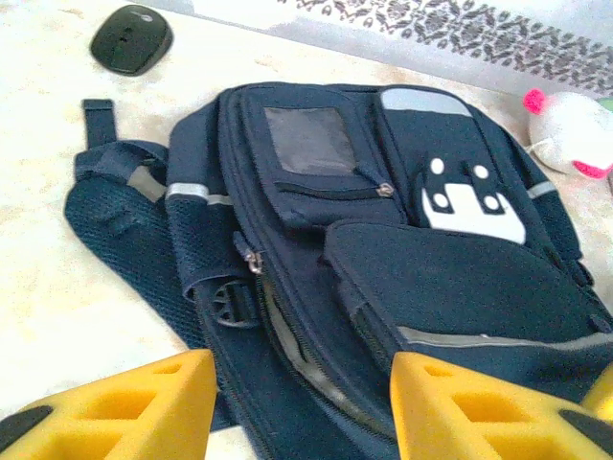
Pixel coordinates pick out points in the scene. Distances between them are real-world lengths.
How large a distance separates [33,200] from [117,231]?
7.5cm

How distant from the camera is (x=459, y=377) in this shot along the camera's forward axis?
76mm

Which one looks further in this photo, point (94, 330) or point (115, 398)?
point (94, 330)

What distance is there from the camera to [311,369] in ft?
0.70

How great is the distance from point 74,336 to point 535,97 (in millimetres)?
602

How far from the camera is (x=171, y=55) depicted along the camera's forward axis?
1.351 feet

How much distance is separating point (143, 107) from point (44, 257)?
17.1 cm

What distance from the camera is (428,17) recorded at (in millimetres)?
499

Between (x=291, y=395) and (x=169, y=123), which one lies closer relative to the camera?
(x=291, y=395)

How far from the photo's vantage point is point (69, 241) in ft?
0.92

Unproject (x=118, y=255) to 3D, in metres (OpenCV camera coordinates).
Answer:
(-0.130, 0.016, 0.269)

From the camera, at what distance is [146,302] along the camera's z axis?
10.83 inches

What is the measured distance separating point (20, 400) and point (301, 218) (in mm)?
208

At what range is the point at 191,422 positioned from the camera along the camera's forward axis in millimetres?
76

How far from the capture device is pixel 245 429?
0.21m

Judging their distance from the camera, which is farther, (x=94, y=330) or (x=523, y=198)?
(x=523, y=198)

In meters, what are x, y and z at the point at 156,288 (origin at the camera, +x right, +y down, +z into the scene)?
(-0.101, 0.039, 0.265)
